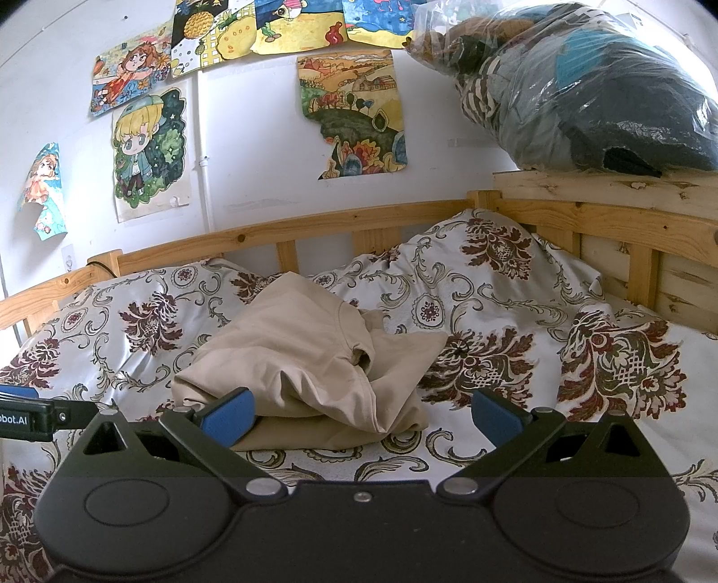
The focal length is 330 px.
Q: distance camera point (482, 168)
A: The depth is 84.1cm.
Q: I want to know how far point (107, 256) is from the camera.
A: 71.3cm or so.
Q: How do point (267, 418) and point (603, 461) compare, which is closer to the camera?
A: It looks like point (603, 461) is nearer.
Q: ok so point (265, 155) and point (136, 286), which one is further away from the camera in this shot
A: Point (265, 155).
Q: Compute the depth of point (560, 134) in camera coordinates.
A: The depth is 41.7cm.
